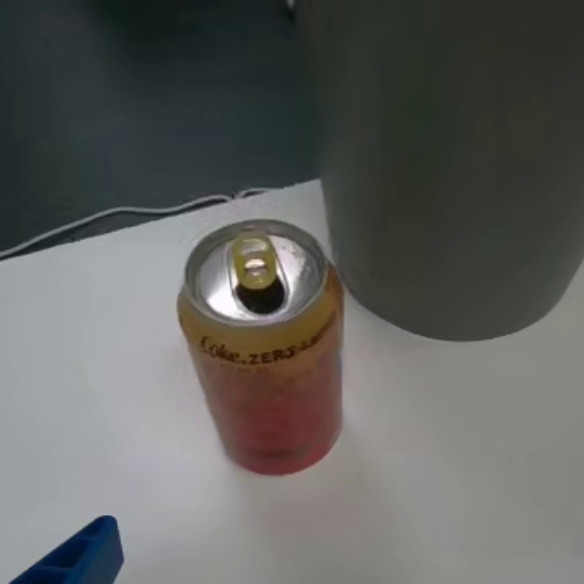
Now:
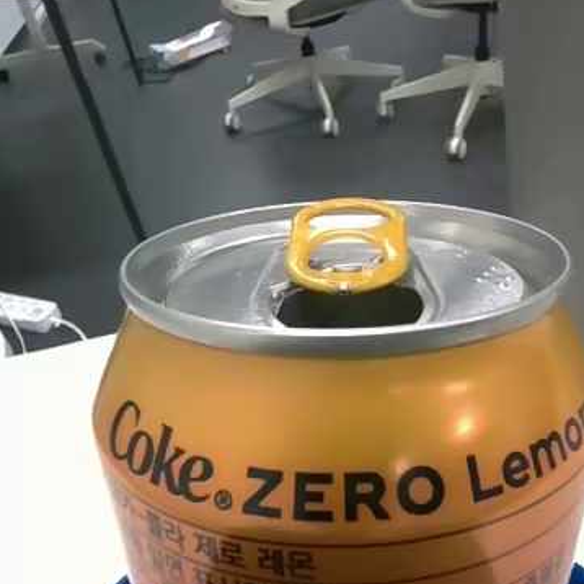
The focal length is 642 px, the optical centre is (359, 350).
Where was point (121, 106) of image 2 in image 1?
out of view
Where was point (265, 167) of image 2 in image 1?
[91, 13]
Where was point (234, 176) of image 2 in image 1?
[57, 24]
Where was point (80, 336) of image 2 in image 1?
out of view
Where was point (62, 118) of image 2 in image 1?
out of view
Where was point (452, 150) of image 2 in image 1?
[291, 3]
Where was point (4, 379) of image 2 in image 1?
out of view
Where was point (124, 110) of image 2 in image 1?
out of view
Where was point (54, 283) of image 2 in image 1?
out of view
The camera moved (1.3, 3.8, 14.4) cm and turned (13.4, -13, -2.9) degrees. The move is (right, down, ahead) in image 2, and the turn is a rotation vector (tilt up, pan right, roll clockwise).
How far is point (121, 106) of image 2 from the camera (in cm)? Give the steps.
Match in image 1: out of view, so can't triangulate
Estimated depth ≈ 261.6 cm
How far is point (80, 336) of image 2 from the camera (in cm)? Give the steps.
Match in image 1: out of view, so can't triangulate
Estimated depth ≈ 150.8 cm
